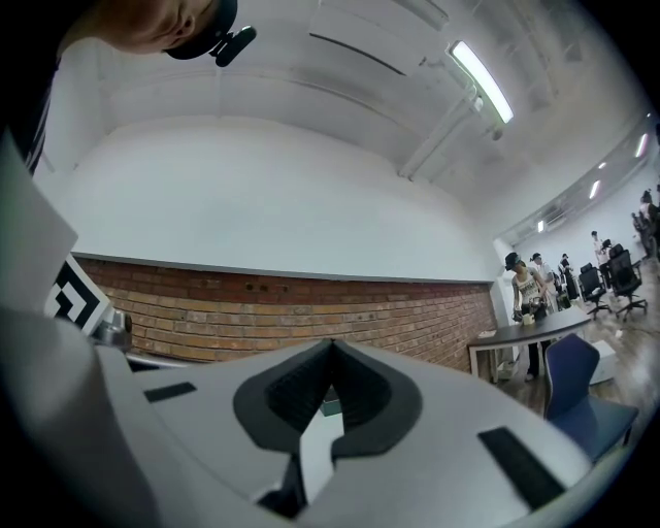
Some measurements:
> If you stretched a string from the spot at pixel (208, 281) straight to the spot at pixel (344, 184), how long would it be in millimetres? No need to be exact. Reply in plain English.
My estimate is 1205 millimetres.
> Say whether the spot at pixel (358, 136) is located less than 2800 millimetres from the camera that shot this. (yes/no)
yes
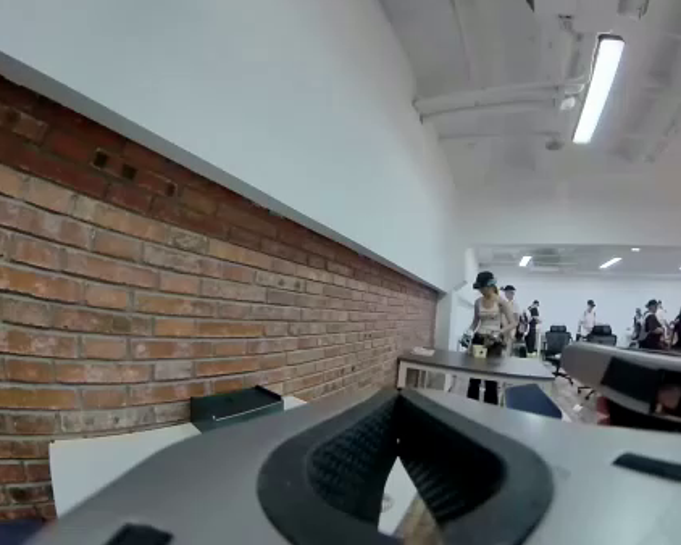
> If you stretched a string from the spot at pixel (392, 108) straight to the spot at pixel (341, 353), how long would it be in millimetres? No need to be exact. Reply in plain English.
My estimate is 1579 millimetres.
> Say whether the spot at pixel (392, 108) is located less than 700 millimetres from the camera that shot this. (yes/no)
no
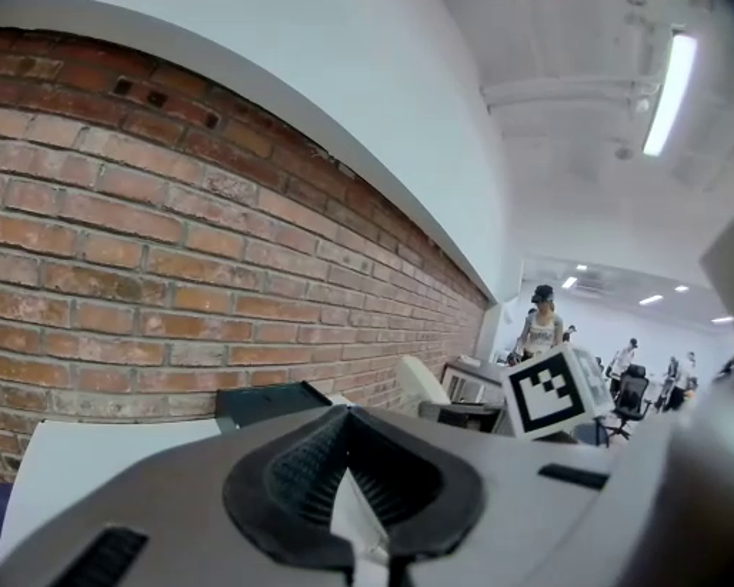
> If you stretched a string from the spot at pixel (243, 109) straight to the spot at pixel (167, 412), how long would it be in millimetres? No need to be exact. Reply in plain English.
My estimate is 679 millimetres.
> Say whether the spot at pixel (180, 404) is located less than 700 millimetres from the camera that shot this. (yes/no)
yes
